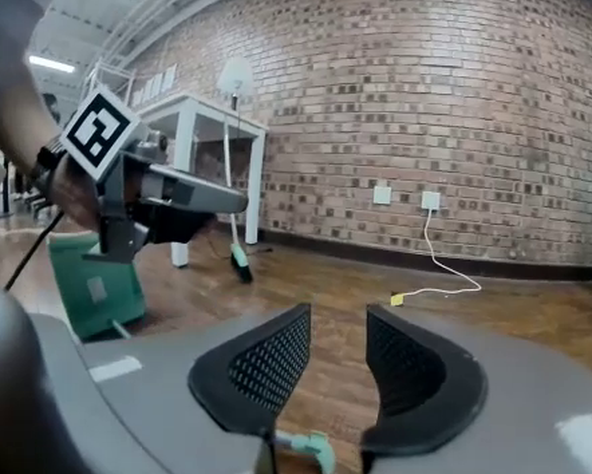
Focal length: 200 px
### How far from the camera would you say the point at (259, 117) is? Answer in cm.
125.2 centimeters

### the depth at the point at (304, 378)? Answer in cm.
39.5 centimeters

### Now determine: the point at (354, 83) or the point at (288, 54), which is farther from the camera?
The point at (288, 54)

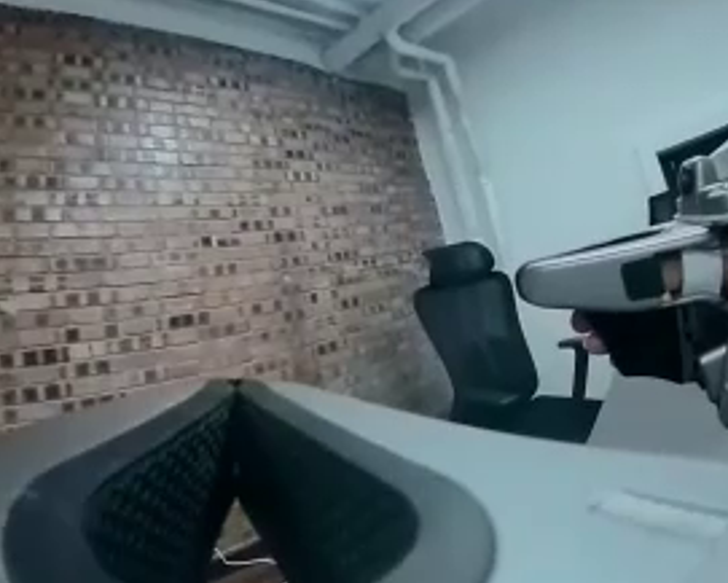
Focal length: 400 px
### How far from the camera would you say the point at (146, 312) is? Answer in cm.
135.1 centimeters

### the depth at the point at (205, 216)? Answer in cm.
156.4 centimeters

### Now determine: the point at (143, 57) or the point at (541, 17), which is farther from the camera?
The point at (541, 17)

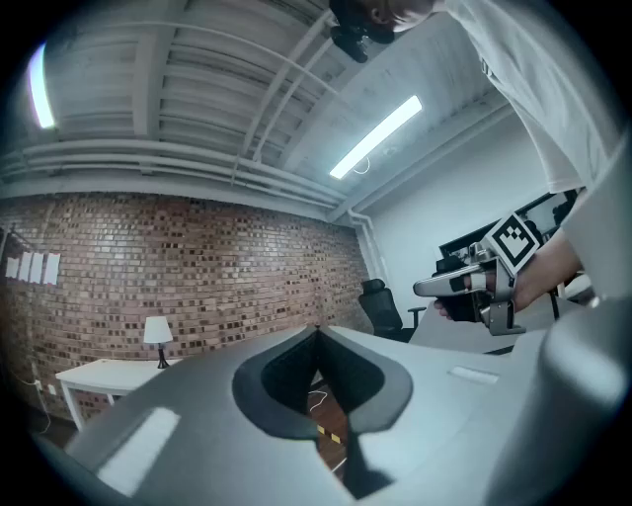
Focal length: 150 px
### How far from the camera would you say the point at (282, 201) is? Answer in cm.
220.2 centimeters

### the depth at the point at (264, 218)? Answer in cm.
187.8 centimeters

### Now determine: the point at (372, 282) or the point at (268, 331), which is farther from the camera?
The point at (372, 282)

